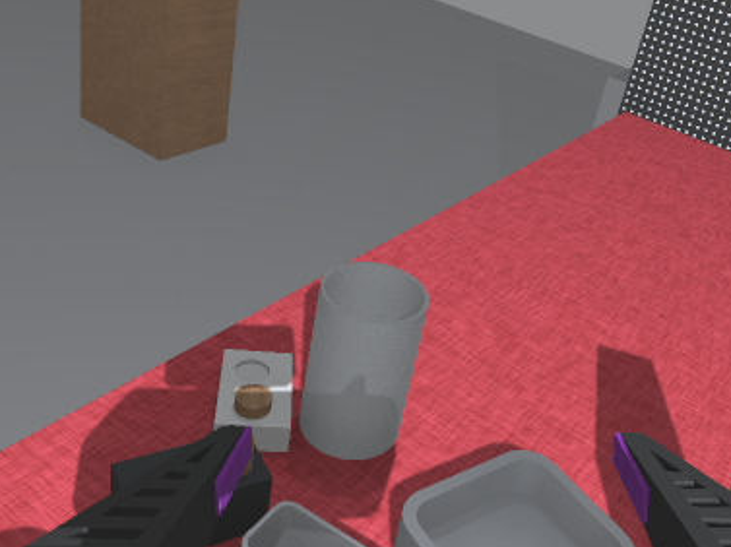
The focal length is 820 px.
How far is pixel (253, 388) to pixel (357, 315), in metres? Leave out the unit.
0.087

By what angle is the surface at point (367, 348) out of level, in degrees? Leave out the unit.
90

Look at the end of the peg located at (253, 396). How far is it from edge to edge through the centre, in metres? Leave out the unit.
0.025

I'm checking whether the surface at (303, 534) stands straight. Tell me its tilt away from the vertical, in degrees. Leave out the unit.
0

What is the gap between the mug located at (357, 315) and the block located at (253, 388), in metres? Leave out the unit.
0.008

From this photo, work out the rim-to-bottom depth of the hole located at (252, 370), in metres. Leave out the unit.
0.003

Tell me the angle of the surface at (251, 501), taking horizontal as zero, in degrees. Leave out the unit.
90

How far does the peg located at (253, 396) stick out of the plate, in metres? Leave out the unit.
0.009

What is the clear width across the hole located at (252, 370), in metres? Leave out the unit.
0.025

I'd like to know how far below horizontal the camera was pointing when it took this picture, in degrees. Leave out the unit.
32

